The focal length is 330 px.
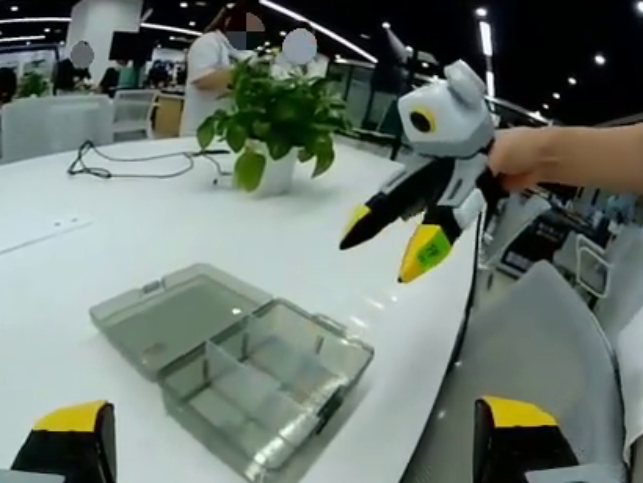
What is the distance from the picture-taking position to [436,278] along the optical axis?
1.896 ft

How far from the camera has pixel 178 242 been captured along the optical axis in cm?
47.7

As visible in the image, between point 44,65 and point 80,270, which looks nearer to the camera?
point 80,270

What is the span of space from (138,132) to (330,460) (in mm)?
3142

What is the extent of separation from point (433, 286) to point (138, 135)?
9.765ft

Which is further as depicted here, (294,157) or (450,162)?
(294,157)

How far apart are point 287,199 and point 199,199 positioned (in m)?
0.211

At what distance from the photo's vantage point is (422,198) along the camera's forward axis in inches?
12.57

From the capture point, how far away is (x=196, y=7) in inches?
163.43

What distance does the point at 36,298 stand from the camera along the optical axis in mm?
276

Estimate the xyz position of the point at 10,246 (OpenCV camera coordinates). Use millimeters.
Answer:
(-471, -1, 335)

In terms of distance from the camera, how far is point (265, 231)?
0.584m

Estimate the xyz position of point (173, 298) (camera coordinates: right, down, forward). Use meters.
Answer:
(-0.158, 0.060, 0.324)

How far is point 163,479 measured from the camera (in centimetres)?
16.9

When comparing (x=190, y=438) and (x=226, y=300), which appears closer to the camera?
(x=190, y=438)

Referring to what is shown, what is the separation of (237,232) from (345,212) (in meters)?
0.313

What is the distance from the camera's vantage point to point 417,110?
0.863 ft

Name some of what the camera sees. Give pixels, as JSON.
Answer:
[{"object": "box", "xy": [254, 374]}]
